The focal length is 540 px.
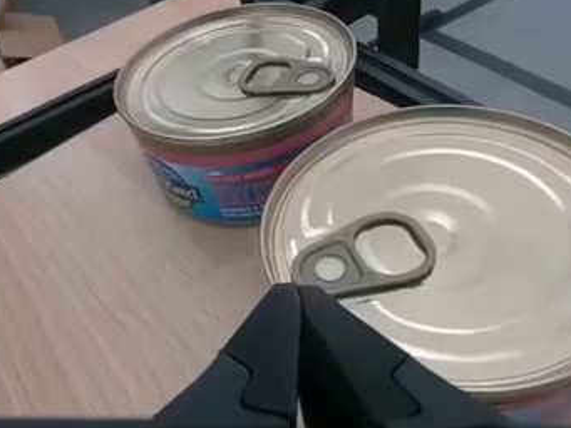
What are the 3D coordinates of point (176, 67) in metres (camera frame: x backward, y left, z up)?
(-0.199, 0.041, 0.054)

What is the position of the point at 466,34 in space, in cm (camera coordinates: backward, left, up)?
(-196.4, -63.3, 63.5)

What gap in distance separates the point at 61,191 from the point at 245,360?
17.7 centimetres

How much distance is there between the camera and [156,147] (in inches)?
7.07

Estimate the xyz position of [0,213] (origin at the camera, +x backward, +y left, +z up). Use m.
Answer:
(-0.217, 0.118, 0.000)

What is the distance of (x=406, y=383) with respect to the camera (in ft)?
0.222

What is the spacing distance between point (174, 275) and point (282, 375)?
0.119m

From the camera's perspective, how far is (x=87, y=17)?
8.196 ft

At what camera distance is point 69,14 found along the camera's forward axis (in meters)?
2.563

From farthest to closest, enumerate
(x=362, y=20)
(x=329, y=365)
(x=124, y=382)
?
(x=362, y=20) > (x=124, y=382) > (x=329, y=365)

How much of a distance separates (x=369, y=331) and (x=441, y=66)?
1913 millimetres

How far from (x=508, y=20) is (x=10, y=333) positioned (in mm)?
2150

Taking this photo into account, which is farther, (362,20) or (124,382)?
(362,20)

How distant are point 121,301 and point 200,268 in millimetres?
28

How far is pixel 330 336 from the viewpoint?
0.267ft

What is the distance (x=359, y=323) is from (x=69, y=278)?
132mm

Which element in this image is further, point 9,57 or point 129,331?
point 9,57

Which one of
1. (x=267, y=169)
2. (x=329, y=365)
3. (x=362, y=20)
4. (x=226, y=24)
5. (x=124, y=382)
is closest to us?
(x=329, y=365)

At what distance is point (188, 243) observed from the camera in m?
0.193

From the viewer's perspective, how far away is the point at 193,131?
0.174 metres

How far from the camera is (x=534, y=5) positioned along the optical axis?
2.039 metres

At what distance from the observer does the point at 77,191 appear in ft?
0.721

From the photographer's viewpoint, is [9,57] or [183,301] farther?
[9,57]
